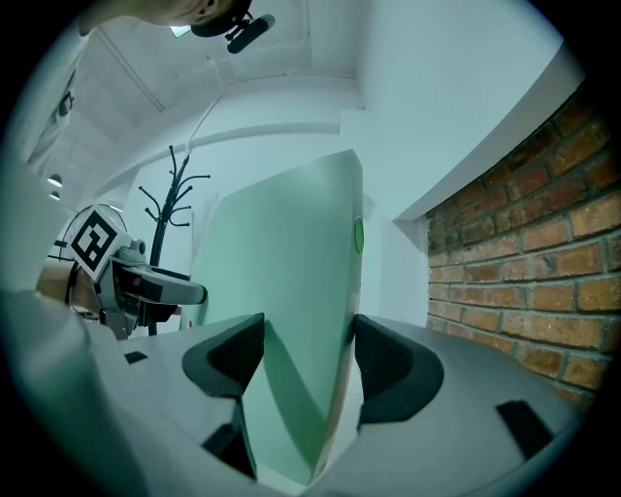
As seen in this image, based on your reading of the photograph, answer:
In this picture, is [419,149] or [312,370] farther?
[419,149]

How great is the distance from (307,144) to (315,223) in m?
0.977

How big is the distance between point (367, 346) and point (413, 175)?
49.0 cm

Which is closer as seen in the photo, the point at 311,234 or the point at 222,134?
the point at 311,234

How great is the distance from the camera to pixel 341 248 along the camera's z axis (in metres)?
0.093

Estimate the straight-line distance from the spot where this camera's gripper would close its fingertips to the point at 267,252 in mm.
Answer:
54

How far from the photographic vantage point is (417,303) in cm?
45.8

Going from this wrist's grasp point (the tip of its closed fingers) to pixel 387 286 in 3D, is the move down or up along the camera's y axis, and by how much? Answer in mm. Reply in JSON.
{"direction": "down", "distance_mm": 97}

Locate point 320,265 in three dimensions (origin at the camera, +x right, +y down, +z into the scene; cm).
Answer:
(0.7, 1.3, 9.6)

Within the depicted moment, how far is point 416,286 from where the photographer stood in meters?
0.473

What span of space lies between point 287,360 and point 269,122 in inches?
48.60

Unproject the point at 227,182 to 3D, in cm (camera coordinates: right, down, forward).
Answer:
(-51.9, -39.6, 81.6)

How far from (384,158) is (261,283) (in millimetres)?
709

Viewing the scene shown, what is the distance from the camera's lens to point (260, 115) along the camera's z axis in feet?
2.831

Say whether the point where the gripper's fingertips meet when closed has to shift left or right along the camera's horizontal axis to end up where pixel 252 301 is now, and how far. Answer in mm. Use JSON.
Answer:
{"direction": "left", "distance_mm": 38}

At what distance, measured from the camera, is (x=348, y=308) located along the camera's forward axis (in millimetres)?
83

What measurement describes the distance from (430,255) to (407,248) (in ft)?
0.316

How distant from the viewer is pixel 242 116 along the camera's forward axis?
2.899 feet

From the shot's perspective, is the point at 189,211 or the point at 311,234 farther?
the point at 189,211

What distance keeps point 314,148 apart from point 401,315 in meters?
0.997

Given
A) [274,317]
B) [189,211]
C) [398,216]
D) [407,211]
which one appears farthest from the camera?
[189,211]

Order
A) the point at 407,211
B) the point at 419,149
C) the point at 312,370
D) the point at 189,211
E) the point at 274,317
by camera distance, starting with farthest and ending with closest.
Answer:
the point at 189,211 > the point at 407,211 > the point at 419,149 > the point at 274,317 > the point at 312,370

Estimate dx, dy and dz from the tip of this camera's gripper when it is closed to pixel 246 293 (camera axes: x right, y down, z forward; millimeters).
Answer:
(-45, -14, 6)

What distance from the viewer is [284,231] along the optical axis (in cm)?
10.9

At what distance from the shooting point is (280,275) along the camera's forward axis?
0.104 metres

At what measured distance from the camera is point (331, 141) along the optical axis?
0.834 meters

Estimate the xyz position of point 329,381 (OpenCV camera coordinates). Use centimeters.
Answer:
(1.1, 7.5, 6.4)
